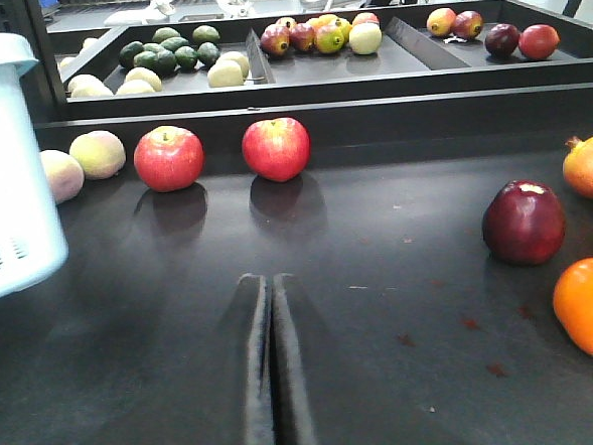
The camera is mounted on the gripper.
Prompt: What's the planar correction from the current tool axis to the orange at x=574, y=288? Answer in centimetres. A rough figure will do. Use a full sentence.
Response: To center the orange at x=574, y=288 on the tool axis, the gripper moves 26 centimetres right and 16 centimetres down.

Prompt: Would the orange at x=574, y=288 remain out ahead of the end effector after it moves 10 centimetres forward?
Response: Yes

